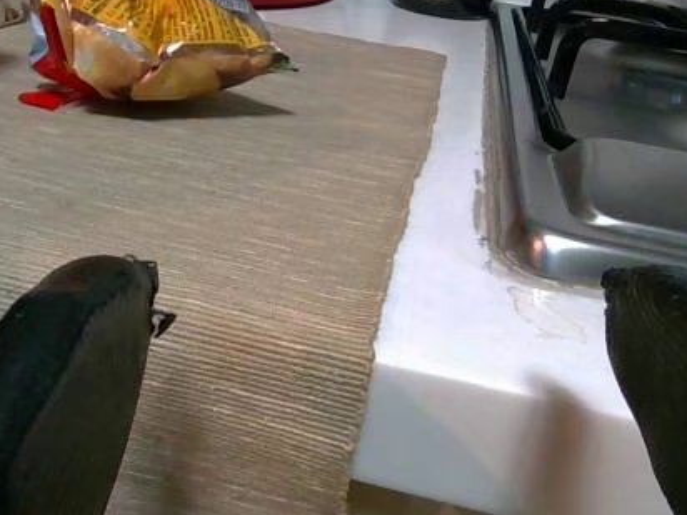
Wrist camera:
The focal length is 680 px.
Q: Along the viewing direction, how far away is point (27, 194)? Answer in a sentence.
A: The camera is 17.7 cm from point (27, 194).
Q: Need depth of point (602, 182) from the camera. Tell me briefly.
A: Estimated at 19.9 cm.
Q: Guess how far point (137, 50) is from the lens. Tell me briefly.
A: Depth: 21.7 cm.
